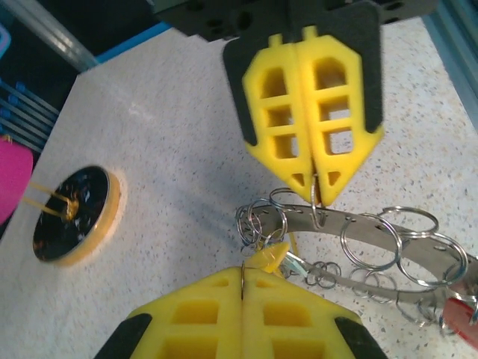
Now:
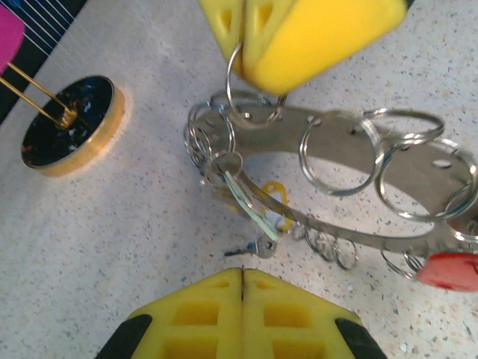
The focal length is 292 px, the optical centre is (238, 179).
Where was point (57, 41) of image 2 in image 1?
[47, 136]
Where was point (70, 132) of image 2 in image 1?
[76, 222]
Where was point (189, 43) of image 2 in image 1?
[166, 120]
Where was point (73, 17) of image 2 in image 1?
[59, 112]
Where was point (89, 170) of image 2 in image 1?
[99, 254]
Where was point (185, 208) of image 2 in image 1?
[191, 273]
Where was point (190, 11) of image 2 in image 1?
[162, 91]
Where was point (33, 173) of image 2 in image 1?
[47, 267]
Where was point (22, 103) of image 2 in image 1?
[24, 201]
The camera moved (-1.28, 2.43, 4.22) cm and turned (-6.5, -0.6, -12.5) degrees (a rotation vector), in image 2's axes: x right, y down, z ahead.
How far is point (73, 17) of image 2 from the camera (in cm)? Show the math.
Match in image 1: (59, 112)
Lens distortion: small
With the camera's turn undone = (59, 112) rotated by (6.5, 0.6, 12.5) degrees = (79, 38)
Parallax in y = 38 - 17 = 21 px
Pixels from centre = 38 - 179 = -141 px
Depth = (focal length × move down - pixels from centre × move ahead) / parallax = (292 × 2.43 - (-141) × 4.22) / 21 = (709.56 - (-595.02)) / 21 = 1304.58 / 21 = 62.1 cm
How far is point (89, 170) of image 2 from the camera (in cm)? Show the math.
Match in image 1: (99, 254)
Lens distortion: small
With the camera's turn undone = (99, 254) rotated by (6.5, 0.6, 12.5) degrees = (96, 189)
Parallax in y = 189 - 170 = 19 px
Pixels from centre = 189 - 179 = 10 px
Depth = (focal length × move down - pixels from centre × move ahead) / parallax = (292 × 2.43 - 10 × 4.22) / 19 = (709.56 - 42.2) / 19 = 667.36 / 19 = 35.1 cm
